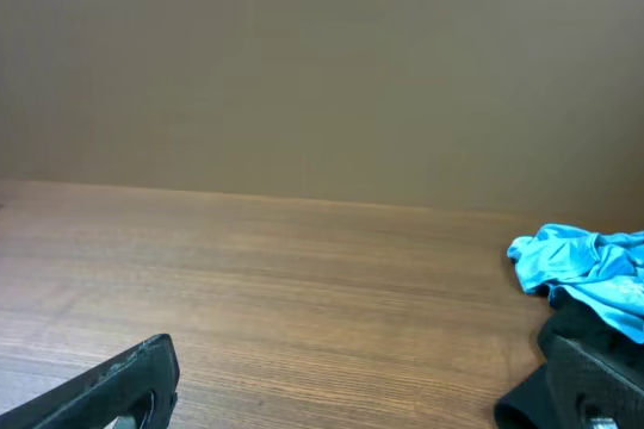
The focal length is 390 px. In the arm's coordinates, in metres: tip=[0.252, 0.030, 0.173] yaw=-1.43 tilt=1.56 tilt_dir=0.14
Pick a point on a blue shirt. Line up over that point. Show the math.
Blue shirt: pixel (638, 280)
Going straight down, the gripper lands: below the image
Error right in the image ≈ 0.260 m
Error up in the image ≈ 0.239 m
Image right, in the arm's axes = (cos(yaw), sin(yaw)) = (cos(-1.43), sin(-1.43)) = (0.140, -0.990)
Image up, in the arm's axes = (-sin(yaw), cos(yaw)) = (0.990, 0.140)
Move = error right × image right + error up × image up = 0.260 × (0.140, -0.990) + 0.239 × (0.990, 0.140) = (0.273, -0.224) m
Target = tip + move = (0.252, 0.030) + (0.273, -0.224) = (0.525, -0.194) m
Length of the move = √(0.273² + (-0.224)²) = 0.353 m
Lined up already (within 0.02 m)? 0.353 ≥ 0.02, so no
